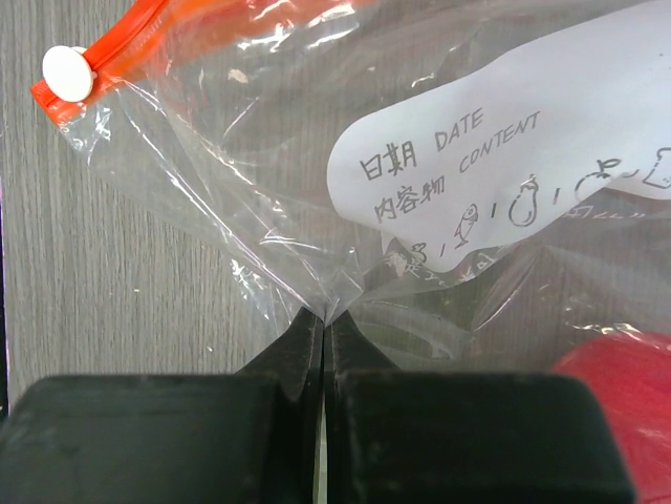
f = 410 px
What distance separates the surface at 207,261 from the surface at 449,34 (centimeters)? 14.2cm.
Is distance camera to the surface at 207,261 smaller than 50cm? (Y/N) Y.
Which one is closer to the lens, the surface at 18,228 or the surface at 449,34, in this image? The surface at 449,34.
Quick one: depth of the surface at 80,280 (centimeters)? 19.7cm.
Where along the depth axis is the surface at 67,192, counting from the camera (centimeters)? 19.2cm.
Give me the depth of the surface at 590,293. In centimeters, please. 17.3cm.
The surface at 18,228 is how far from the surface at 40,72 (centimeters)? 7.3cm.
